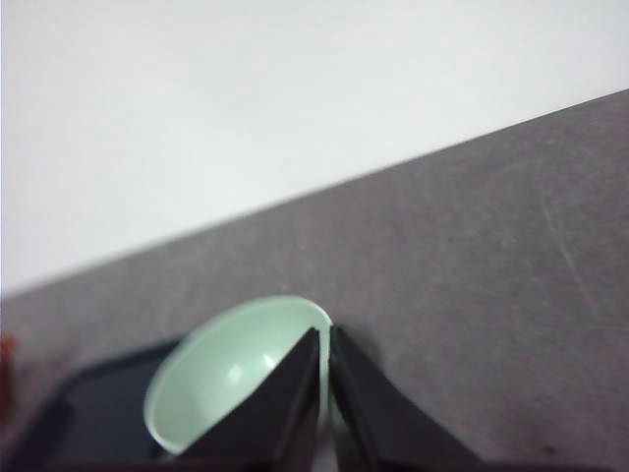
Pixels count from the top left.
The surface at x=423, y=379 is 0.0cm above the work surface.
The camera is 23.2cm above the work surface.
